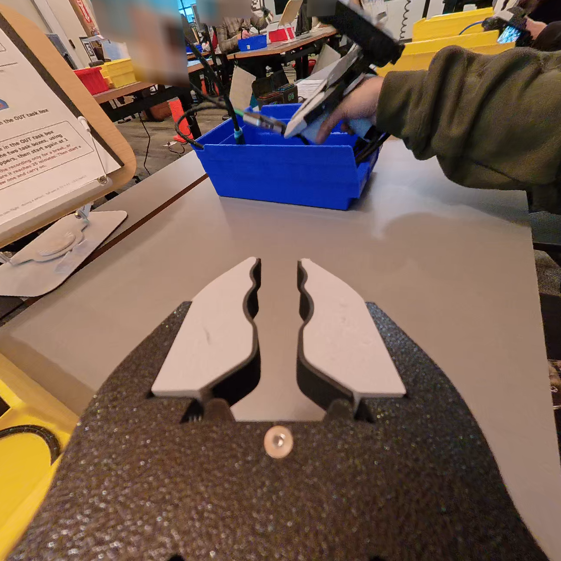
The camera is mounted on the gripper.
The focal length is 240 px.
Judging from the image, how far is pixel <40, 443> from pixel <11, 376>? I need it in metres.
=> approximately 0.075 metres
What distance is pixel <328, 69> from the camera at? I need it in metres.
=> approximately 1.137 metres
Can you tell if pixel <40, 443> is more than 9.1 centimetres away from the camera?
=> yes
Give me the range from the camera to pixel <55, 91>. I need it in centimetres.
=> approximately 32.5 centimetres
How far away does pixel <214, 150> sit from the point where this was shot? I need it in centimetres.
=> approximately 39.3 centimetres
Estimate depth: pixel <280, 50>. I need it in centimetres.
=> approximately 245.7 centimetres
